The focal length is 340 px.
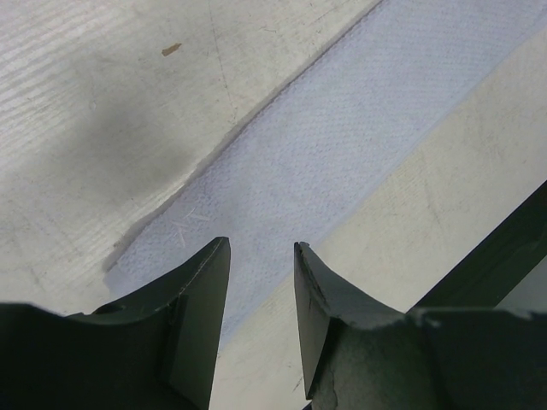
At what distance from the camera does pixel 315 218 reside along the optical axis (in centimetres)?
27.8

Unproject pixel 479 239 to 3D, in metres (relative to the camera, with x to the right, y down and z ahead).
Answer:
(0.250, 0.037, 0.400)

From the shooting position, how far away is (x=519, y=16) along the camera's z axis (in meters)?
0.309

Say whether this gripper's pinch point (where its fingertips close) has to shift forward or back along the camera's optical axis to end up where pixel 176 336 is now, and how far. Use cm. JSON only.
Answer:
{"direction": "back", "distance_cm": 7.7}

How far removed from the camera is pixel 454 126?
1.043 feet

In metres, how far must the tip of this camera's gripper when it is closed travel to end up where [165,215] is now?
0.097

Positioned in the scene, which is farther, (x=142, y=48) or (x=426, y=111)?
(x=426, y=111)

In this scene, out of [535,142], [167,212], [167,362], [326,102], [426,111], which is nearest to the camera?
[167,362]

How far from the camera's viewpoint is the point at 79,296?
213mm

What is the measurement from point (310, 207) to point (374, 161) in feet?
0.229

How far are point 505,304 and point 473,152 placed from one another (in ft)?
0.914

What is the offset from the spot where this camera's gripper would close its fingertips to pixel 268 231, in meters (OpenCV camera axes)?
(0.003, 0.001, 0.112)

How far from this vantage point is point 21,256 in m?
0.191

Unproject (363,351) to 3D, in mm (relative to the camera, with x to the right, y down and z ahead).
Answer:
(13, 19, 46)

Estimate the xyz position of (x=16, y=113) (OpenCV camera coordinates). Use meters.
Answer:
(-0.130, -0.049, 0.169)

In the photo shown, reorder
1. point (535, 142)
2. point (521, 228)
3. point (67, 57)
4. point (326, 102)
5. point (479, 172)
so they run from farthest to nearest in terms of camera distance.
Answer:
point (521, 228) → point (535, 142) → point (479, 172) → point (326, 102) → point (67, 57)

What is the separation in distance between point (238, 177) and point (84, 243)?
106 mm

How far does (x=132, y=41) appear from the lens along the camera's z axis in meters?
0.182

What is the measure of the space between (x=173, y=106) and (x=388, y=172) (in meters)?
0.191

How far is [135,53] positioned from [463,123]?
296 mm

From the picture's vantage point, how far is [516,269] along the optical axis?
0.464 meters

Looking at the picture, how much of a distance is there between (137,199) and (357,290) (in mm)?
164

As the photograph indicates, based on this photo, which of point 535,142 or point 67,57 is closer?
point 67,57

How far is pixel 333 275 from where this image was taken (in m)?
0.101

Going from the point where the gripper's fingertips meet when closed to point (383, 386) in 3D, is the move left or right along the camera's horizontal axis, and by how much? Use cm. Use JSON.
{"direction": "right", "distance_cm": 1.8}

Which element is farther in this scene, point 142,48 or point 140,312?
point 142,48

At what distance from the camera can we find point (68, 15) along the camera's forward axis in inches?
6.55
